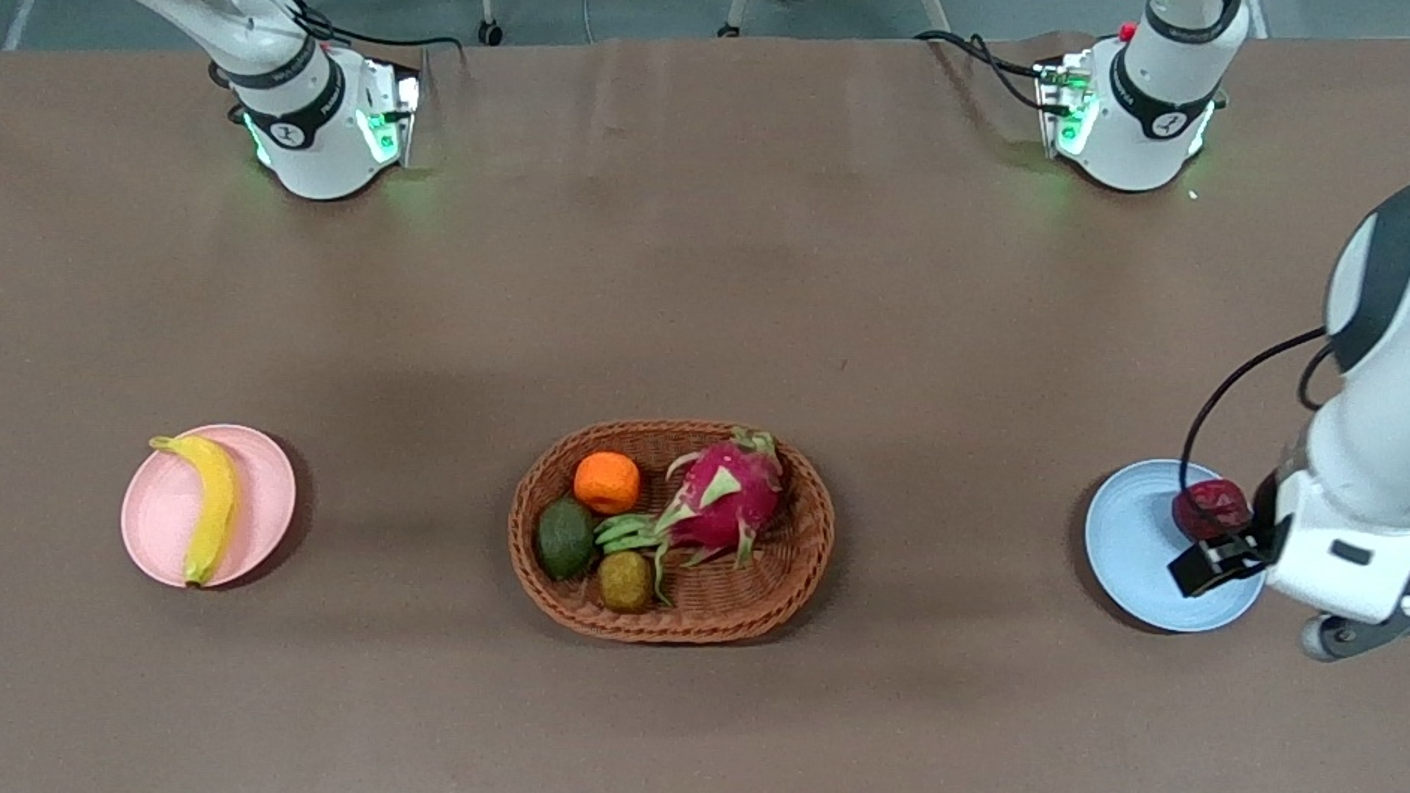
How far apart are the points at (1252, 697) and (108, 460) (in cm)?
132.2
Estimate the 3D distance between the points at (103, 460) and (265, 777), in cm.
44.0
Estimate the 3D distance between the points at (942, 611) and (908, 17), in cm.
187.5
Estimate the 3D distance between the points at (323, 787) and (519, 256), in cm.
67.0
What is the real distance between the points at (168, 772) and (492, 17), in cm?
200.4
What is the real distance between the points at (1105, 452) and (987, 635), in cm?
26.7
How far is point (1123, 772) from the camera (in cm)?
102.2
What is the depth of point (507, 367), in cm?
120.7
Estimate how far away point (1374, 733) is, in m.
1.031
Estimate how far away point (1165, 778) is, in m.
1.021
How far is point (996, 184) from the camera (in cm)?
128.6
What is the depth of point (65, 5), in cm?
249.4
